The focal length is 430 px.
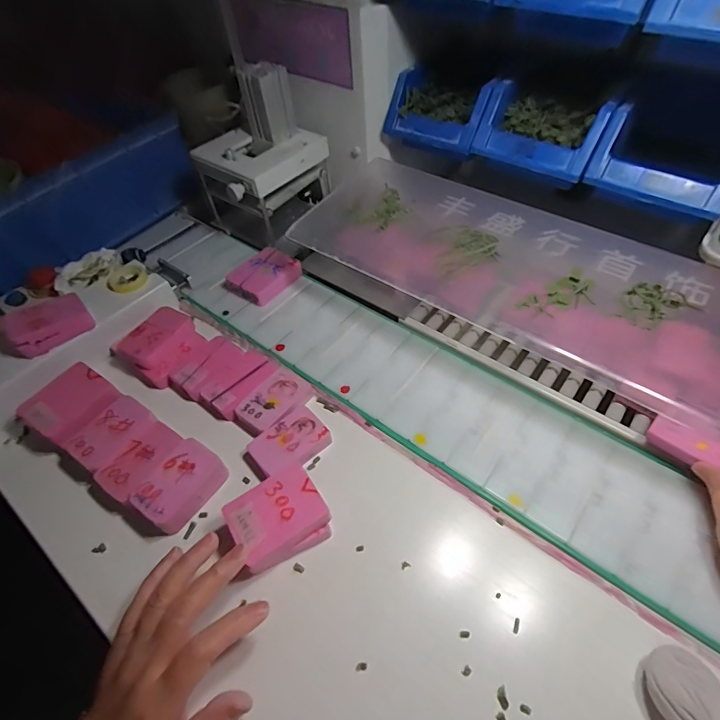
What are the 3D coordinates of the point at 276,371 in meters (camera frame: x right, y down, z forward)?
(-0.086, 0.012, 0.453)

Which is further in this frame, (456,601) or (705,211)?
(705,211)

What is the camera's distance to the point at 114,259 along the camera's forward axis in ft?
1.775

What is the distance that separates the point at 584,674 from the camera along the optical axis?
0.935ft

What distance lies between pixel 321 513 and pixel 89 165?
54.5 centimetres

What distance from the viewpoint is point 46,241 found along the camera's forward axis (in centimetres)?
56.6

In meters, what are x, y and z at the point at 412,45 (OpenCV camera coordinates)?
(0.066, -0.390, 0.537)

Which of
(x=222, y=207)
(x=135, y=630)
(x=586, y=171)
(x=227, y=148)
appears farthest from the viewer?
(x=222, y=207)

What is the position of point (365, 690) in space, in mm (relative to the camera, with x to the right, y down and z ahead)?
(4, 228, 292)

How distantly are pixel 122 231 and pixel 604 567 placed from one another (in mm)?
714

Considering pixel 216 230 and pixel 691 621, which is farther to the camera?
pixel 216 230

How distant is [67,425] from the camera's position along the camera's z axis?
1.346ft

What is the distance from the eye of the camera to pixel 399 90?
1.716 feet

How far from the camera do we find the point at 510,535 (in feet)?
1.140

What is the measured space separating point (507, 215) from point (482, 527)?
31.3 centimetres

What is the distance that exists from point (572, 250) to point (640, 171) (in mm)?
95

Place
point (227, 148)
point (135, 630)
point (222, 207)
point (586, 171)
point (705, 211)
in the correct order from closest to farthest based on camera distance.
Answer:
point (135, 630) → point (705, 211) → point (586, 171) → point (227, 148) → point (222, 207)

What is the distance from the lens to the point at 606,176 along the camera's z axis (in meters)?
0.409

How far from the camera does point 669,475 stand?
1.171 feet

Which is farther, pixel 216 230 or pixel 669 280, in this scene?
pixel 216 230

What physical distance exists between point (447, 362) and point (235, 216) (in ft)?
1.297

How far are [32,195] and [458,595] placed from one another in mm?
631

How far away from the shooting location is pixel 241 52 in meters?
0.604
